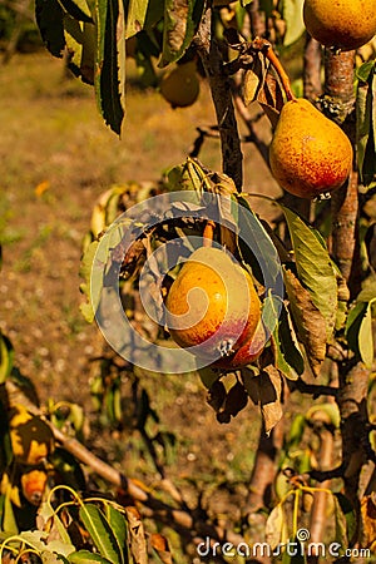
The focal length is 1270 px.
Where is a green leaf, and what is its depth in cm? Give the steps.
Position in the image: (313, 267)
Opposite edges: (283, 206), (331, 336)
Size in the image = √((331 - 283)² + (336 - 206)²) = 139 px
Real size ≈ 9.4 cm
Depth = focal length × real size / size in the image = 1270 × 9.4 / 139 = 85.9 cm
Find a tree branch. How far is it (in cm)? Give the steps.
Position in the image: (221, 100)
Opposite edges: (207, 10), (240, 191)
Size in the image = √((240 - 207)² + (191 - 10)²) = 184 px
Real size ≈ 13.2 cm
Depth = focal length × real size / size in the image = 1270 × 13.2 / 184 = 91.1 cm
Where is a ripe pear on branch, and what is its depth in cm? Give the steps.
Position in the image: (307, 147)
Opposite edges: (270, 48), (323, 193)
Size in the image = √((323 - 270)² + (193 - 48)²) = 154 px
Real size ≈ 10.5 cm
Depth = focal length × real size / size in the image = 1270 × 10.5 / 154 = 86.6 cm
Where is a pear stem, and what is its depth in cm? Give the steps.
Position in the image: (276, 64)
Opposite edges: (258, 38), (295, 99)
Size in the image = √((295 - 258)² + (99 - 38)²) = 71 px
Real size ≈ 4.9 cm
Depth = focal length × real size / size in the image = 1270 × 4.9 / 71 = 87.6 cm
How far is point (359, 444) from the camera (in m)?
1.134
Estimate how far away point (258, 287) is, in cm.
86.0
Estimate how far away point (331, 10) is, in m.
0.834
